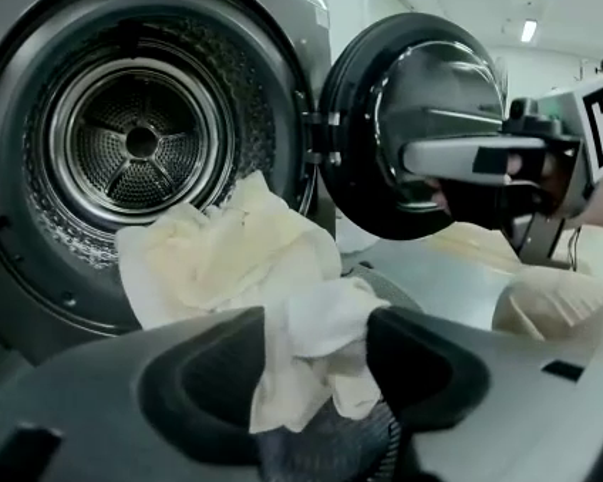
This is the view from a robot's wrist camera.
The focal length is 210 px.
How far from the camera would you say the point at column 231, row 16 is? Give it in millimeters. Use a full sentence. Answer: The point at column 231, row 16 appears at a camera distance of 177 mm.
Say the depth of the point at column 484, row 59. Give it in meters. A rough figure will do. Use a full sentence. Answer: Looking through the camera, the point at column 484, row 59 is about 0.25 m away.
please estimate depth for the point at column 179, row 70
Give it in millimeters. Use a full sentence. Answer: The point at column 179, row 70 sits 464 mm from the camera.
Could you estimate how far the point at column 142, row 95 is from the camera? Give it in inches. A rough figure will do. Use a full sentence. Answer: The depth of the point at column 142, row 95 is 18 in.
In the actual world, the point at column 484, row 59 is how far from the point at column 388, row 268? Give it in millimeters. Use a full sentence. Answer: As the crow flies, the point at column 484, row 59 to the point at column 388, row 268 is 684 mm.
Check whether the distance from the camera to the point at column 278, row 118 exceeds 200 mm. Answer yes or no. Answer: Yes.
